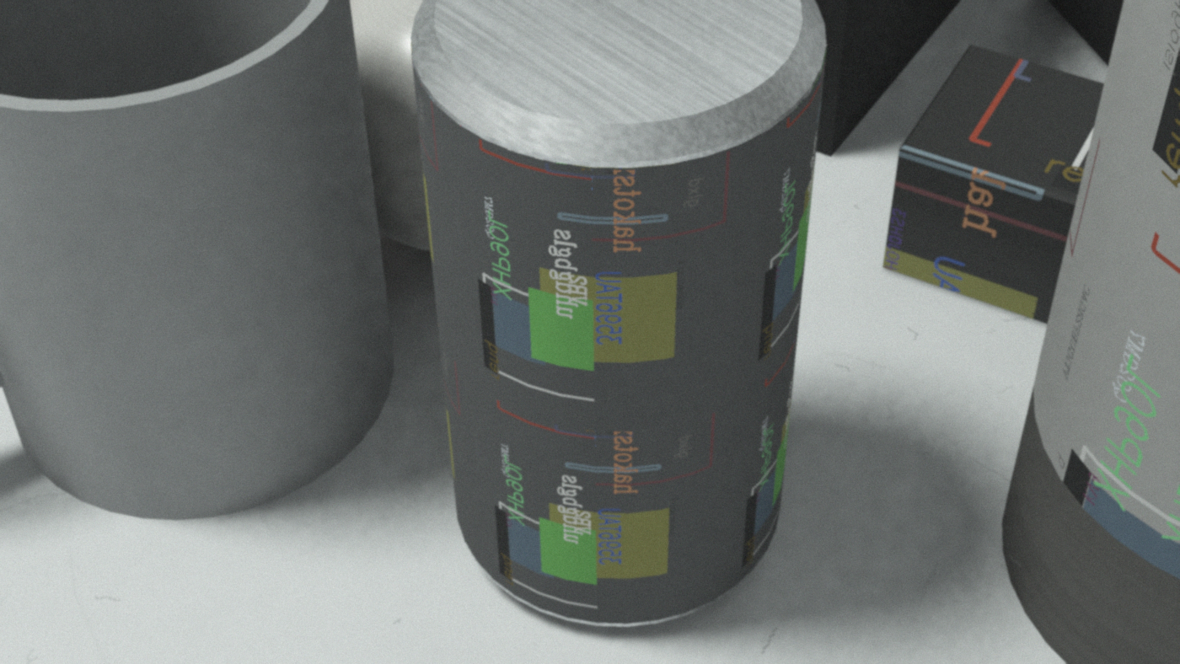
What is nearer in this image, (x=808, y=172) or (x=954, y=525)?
(x=808, y=172)

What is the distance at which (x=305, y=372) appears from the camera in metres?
0.354

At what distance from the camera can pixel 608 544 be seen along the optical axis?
32.5 cm

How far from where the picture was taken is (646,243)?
0.273 metres

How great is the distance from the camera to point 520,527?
1.083 ft

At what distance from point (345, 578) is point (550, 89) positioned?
0.130 metres

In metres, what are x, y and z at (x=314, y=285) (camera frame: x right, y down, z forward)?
(-0.053, -0.009, 0.343)

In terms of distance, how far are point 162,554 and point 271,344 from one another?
5.3cm

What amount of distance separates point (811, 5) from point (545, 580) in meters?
0.119

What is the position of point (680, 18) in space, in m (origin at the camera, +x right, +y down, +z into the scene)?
(0.014, -0.049, 0.281)

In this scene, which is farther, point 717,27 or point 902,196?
point 902,196

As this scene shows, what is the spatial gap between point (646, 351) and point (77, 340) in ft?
0.369

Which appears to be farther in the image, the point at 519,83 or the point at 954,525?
the point at 954,525

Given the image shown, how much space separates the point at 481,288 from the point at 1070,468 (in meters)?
0.109

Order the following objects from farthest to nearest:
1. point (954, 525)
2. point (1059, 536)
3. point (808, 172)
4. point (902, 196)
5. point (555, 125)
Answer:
point (902, 196) → point (954, 525) → point (1059, 536) → point (808, 172) → point (555, 125)

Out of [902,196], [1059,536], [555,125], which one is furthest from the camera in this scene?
[902,196]

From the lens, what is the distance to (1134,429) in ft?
0.964

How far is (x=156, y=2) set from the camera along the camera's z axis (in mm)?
373

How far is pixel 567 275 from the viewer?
0.279 m

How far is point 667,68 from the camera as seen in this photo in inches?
10.69

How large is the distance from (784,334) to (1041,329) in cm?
11.6

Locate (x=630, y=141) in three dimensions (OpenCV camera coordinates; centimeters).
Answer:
(0.6, -2.8, 26.2)

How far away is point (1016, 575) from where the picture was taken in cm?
35.0
